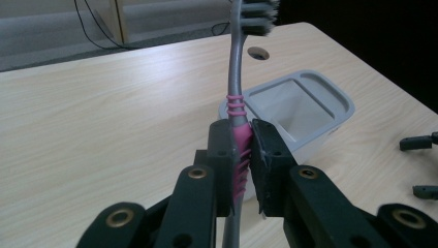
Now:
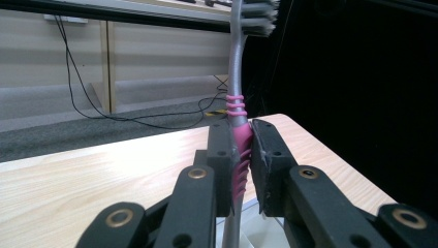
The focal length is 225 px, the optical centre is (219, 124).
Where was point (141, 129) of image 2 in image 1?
hidden
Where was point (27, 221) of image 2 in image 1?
[80, 110]
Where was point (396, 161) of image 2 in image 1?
[422, 77]
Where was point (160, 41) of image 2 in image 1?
out of view
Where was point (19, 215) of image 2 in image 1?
[72, 106]
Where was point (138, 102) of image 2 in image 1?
[150, 31]
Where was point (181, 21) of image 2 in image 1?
out of view
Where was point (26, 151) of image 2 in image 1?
hidden
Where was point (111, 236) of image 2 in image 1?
on the gripper
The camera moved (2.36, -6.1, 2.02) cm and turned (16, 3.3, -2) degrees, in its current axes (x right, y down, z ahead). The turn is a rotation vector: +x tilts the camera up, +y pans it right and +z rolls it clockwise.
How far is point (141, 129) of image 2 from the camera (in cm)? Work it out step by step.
Match in image 1: hidden, so can't triangulate
Estimated depth ≈ 144.6 cm
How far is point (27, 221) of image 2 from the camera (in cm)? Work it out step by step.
Match in image 1: (80, 110)
Lens distortion: small
With the camera's turn undone = (80, 110) rotated by (-16, -3.3, 2) degrees = (58, 169)
Parallax in y = 169 - 221 = -52 px
Pixels from centre = 169 - 124 = 45 px
Depth = (focal length · move down - pixels from centre · move ahead) / parallax = (225 · (-6.1) - 45 · 2.02) / (-52) = (-1372.5 - 90.9) / (-52) = -1463.4 / (-52) = 28.1 cm
